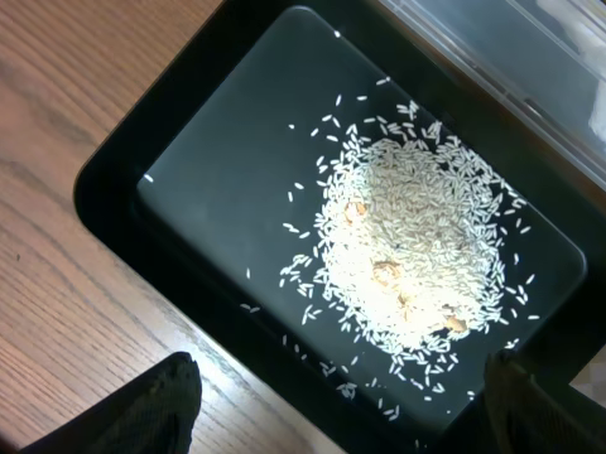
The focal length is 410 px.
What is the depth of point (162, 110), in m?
0.226
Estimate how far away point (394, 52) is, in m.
0.231
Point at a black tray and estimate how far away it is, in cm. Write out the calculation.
Pixel: (188, 221)
Edge pixels: (171, 65), (500, 347)
Span in the image = √((500 - 171)² + (347 - 65)²) = 433 px
True span ≈ 25.0 cm
Depth = focal length · true span / span in the image = 410 · 25.0 / 433 = 23.7 cm
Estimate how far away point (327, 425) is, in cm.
22.7
